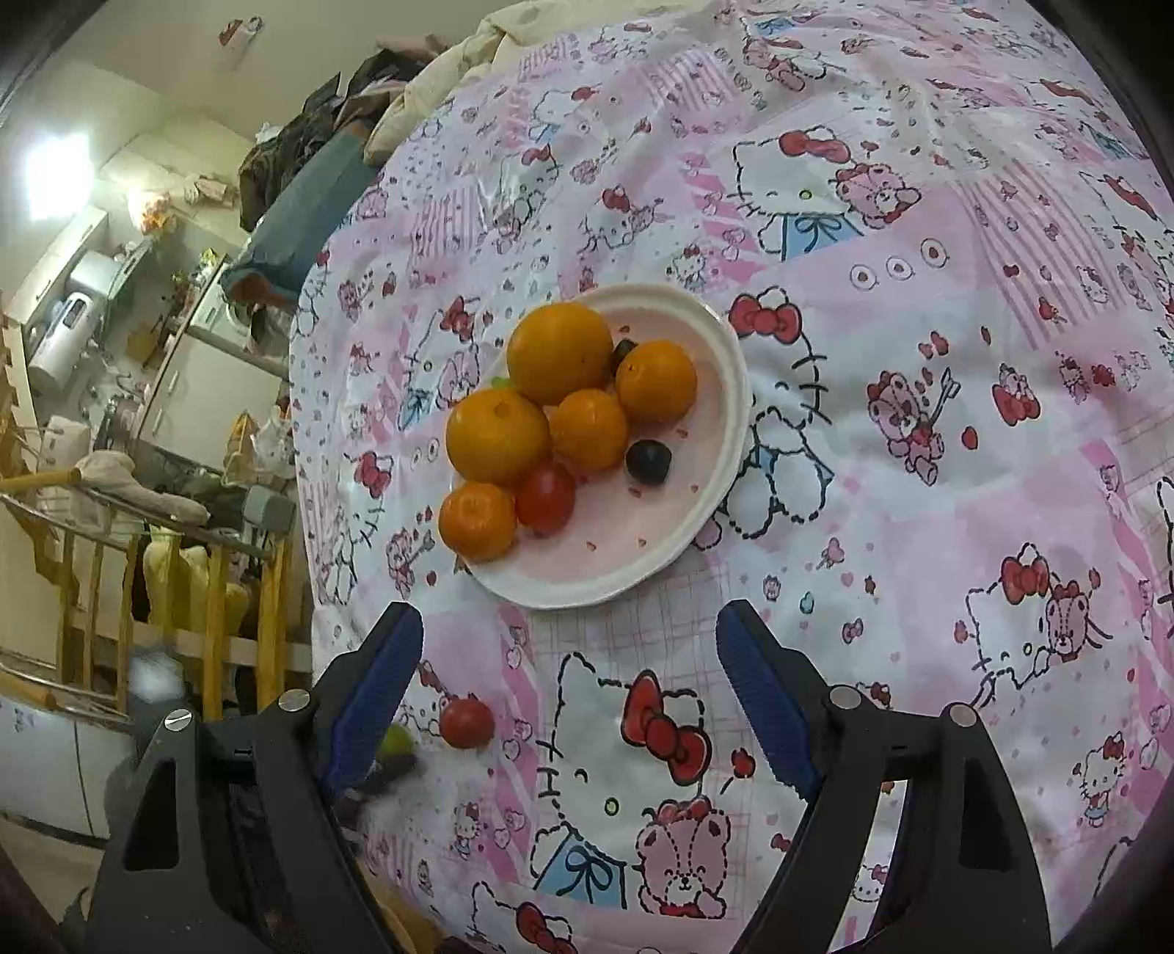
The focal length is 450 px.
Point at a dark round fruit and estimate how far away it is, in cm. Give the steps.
Position in the image: (646, 459)
Opposite edges: (626, 453), (668, 469)
Apparent span = sqrt((668 - 626)^2 + (469 - 453)^2) = 45 px
True span: about 2.3 cm
Depth = focal length * true span / apparent span = 450 * 2.3 / 45 = 23.0 cm
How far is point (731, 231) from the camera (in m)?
0.24
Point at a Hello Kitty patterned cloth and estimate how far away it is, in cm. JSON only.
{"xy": [910, 286], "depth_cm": 15.5}
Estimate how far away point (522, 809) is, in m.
0.20
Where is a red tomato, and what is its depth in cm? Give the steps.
Position in the image: (544, 501)
Opposite edges: (527, 525), (566, 469)
Apparent span = sqrt((566 - 527)^2 + (525 - 469)^2) = 68 px
True span: about 3.7 cm
Depth = focal length * true span / apparent span = 450 * 3.7 / 68 = 24.5 cm
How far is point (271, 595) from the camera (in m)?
1.28
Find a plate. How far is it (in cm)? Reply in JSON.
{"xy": [625, 531], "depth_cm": 23.1}
